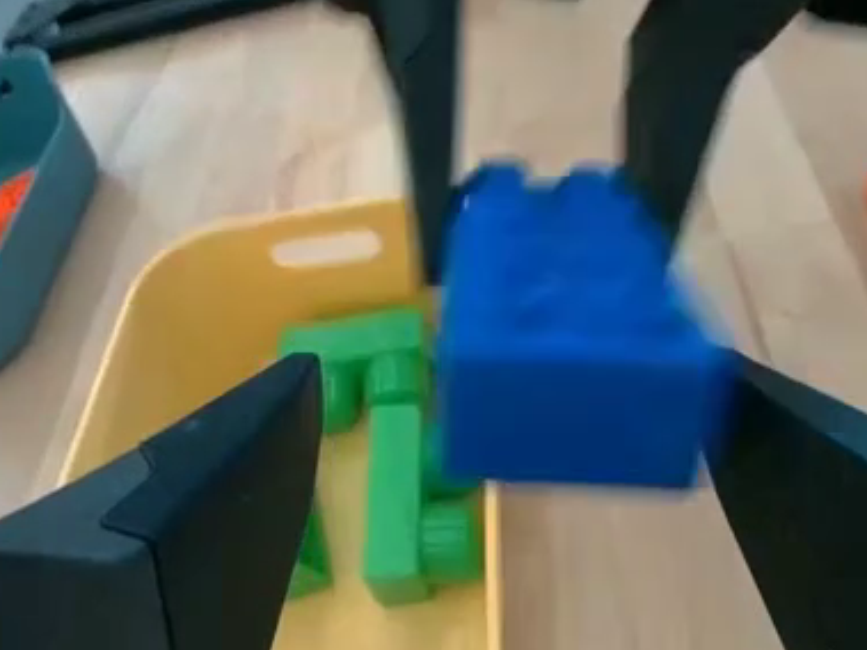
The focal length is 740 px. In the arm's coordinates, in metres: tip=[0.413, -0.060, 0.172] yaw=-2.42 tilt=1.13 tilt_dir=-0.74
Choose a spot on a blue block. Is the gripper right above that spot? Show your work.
Blue block: pixel (582, 365)
Where the gripper would land: (516, 395)
Offset right in the picture ≈ 0.010 m
Offset up in the picture ≈ -0.008 m (measured in the arm's xy plane; from this camera angle, the point appears above the landing spot)
Picture right, in the arm's axes = (cos(yaw), sin(yaw)) = (cos(-2.42), sin(-2.42)) = (-0.751, -0.661)
Picture up, in the arm's axes = (-sin(yaw), cos(yaw)) = (0.661, -0.751)
Move = offset right × picture right + offset up × picture up = 0.010 × (-0.751, -0.661) + (-0.008) × (0.661, -0.751) = (-0.013, -0.001) m
Target = tip + move = (0.413, -0.060) + (-0.013, -0.001) = (0.400, -0.061) m
Length of the move = √((-0.013)² + (-0.001)²) = 0.013 m
Lined up (within 0.02 m)? 0.013 < 0.02, so yes
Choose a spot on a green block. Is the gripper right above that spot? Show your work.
Green block: pixel (399, 582)
Where the gripper would land: (516, 395)
Offset right in the picture ≈ -0.065 m
Offset up in the picture ≈ 0.035 m (measured in the arm's xy plane; from this camera angle, the point appears below the landing spot)
Picture right, in the arm's axes = (cos(yaw), sin(yaw)) = (cos(-2.42), sin(-2.42)) = (-0.751, -0.661)
Picture up, in the arm's axes = (-sin(yaw), cos(yaw)) = (0.661, -0.751)
Move = offset right × picture right + offset up × picture up = -0.065 × (-0.751, -0.661) + 0.035 × (0.661, -0.751) = (0.072, 0.017) m
Target = tip + move = (0.413, -0.060) + (0.072, 0.017) = (0.485, -0.043) m
Length of the move = √(0.072² + 0.017²) = 0.074 m
Lined up (within 0.02 m)? 0.074 ≥ 0.02, so no
